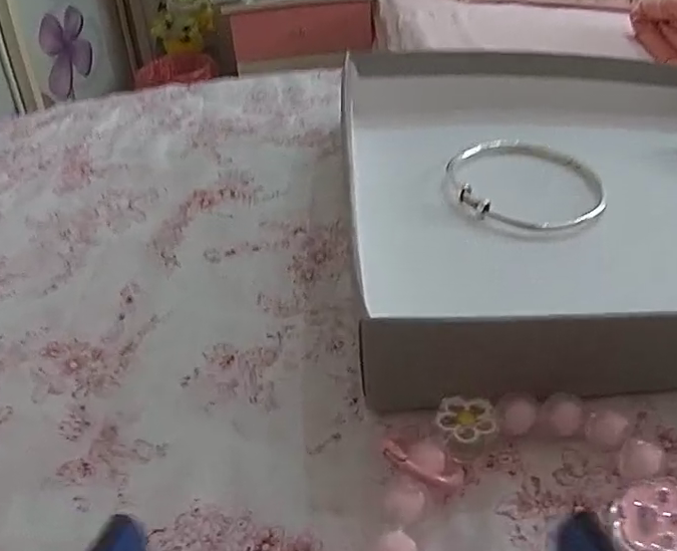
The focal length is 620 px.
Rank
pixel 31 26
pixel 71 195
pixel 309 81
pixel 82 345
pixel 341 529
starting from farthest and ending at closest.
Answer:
pixel 31 26, pixel 309 81, pixel 71 195, pixel 82 345, pixel 341 529

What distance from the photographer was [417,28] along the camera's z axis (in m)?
1.42

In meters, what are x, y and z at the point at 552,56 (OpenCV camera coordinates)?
(0.113, -0.122, 0.306)

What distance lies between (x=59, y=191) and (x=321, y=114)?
0.14 meters

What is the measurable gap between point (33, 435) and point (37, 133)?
260mm

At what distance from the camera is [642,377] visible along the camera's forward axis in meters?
0.16

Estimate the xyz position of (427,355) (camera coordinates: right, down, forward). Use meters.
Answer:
(0.022, 0.020, 0.152)

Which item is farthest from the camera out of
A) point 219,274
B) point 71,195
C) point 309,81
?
point 309,81

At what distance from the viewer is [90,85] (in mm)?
1744

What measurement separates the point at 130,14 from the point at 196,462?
7.315ft

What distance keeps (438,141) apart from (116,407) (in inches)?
7.59

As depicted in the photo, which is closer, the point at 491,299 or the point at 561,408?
the point at 561,408

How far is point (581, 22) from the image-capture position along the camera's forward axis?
1.44 metres

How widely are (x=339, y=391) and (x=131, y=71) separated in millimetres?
2230

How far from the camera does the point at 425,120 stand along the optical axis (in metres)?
0.30

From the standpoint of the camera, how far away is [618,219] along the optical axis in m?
0.23

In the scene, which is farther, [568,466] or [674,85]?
[674,85]

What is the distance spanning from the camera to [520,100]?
1.020 ft

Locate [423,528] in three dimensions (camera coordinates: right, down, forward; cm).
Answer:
(2.1, 6.1, 13.9)

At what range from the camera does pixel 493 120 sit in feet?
1.00

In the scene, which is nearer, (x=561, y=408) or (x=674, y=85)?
(x=561, y=408)

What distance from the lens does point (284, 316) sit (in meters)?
0.20

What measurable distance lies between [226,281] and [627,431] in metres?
0.14
